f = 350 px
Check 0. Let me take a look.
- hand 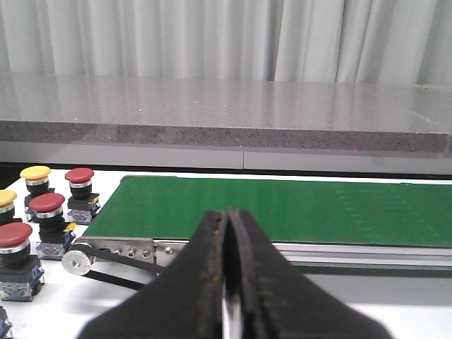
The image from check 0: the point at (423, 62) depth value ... 122.6 centimetres.
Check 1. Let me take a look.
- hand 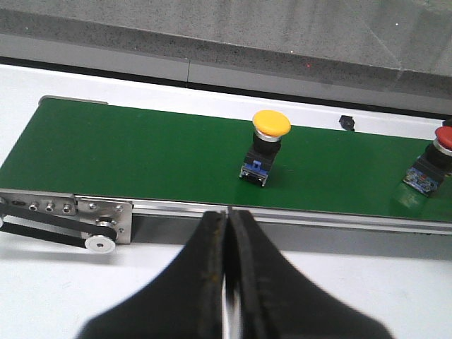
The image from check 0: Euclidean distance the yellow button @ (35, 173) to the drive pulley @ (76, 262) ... 20.7 centimetres.
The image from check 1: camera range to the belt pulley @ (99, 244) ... 33.1 centimetres.
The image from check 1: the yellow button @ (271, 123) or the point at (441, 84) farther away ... The point at (441, 84).
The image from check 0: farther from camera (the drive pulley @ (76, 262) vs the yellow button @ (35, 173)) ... The yellow button.
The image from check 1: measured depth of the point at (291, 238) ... 41.8 centimetres.
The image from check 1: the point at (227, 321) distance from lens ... 9.3 centimetres.
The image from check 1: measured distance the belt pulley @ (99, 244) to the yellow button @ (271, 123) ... 20.0 centimetres.
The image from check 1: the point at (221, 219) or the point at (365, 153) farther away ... The point at (365, 153).
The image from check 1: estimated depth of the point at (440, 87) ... 64.2 centimetres.
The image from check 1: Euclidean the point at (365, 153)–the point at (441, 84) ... 30.9 centimetres.
